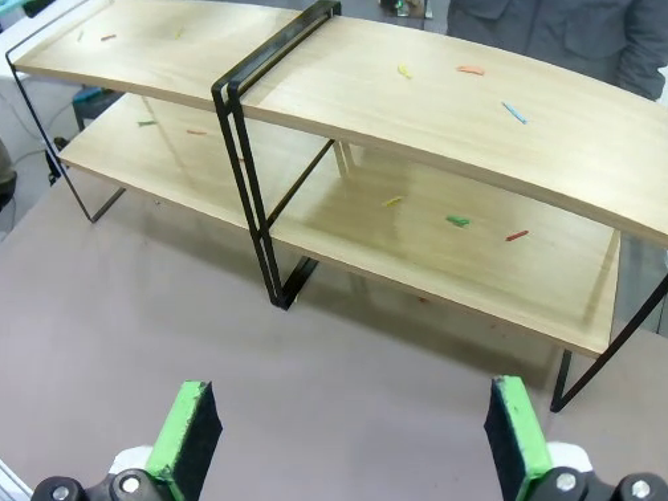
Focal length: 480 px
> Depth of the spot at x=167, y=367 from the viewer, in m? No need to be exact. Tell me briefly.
In this image, the depth of the spot at x=167, y=367 is roughly 0.62 meters.
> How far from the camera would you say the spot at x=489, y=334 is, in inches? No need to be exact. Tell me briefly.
The distance from the camera to the spot at x=489, y=334 is 25 inches.
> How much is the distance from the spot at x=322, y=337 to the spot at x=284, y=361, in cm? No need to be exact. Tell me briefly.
Measured point to point, the spot at x=322, y=337 and the spot at x=284, y=361 are 6 centimeters apart.
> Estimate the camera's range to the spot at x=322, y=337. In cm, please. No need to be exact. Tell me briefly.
The spot at x=322, y=337 sits 64 centimeters from the camera.
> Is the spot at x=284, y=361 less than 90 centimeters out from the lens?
yep
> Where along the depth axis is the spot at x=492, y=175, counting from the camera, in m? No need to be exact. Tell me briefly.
Relative to the camera, the spot at x=492, y=175 sits at a depth of 0.35 meters.
